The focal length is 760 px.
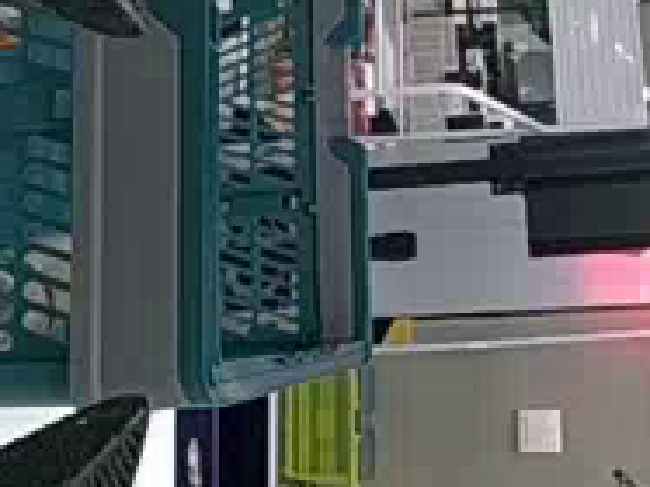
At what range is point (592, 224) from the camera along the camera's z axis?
1577 mm

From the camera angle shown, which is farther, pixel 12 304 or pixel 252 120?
pixel 252 120

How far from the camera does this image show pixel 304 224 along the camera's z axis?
0.616m

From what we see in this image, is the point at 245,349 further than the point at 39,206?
Yes

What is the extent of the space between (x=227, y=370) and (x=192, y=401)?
47mm

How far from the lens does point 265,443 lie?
85.26 inches

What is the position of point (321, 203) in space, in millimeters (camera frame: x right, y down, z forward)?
(-1, -33, 614)

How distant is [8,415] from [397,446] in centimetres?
185.4

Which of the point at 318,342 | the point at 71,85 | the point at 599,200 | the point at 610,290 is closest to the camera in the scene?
the point at 71,85

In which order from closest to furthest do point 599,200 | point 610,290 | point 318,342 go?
point 318,342, point 599,200, point 610,290

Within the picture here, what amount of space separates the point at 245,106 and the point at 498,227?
177.8 centimetres

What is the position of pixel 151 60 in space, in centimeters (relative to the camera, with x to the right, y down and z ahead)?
(-7.3, -7.8, 33.3)

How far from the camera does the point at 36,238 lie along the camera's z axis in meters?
0.365

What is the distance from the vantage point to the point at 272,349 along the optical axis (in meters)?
0.611

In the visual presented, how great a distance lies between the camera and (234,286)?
2.068 feet

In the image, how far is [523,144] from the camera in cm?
155.8

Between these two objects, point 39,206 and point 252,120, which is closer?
point 39,206

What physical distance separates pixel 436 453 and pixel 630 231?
1.013m

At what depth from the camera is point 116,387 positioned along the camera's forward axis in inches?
12.72

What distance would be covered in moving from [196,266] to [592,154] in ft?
4.402

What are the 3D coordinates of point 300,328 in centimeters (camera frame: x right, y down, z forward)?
(-1.7, 6.7, 61.0)

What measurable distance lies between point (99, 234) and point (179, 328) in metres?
0.052

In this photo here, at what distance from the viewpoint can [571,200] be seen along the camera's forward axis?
156.5cm
